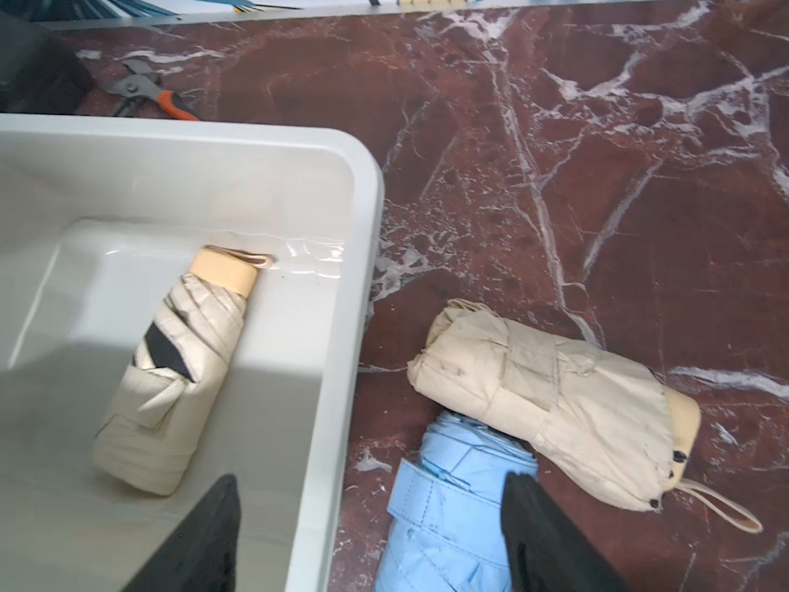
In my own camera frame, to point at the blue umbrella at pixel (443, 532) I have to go down.
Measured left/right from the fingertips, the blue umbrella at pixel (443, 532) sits 39 mm right.
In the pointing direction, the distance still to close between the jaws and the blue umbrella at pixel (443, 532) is 82 mm.
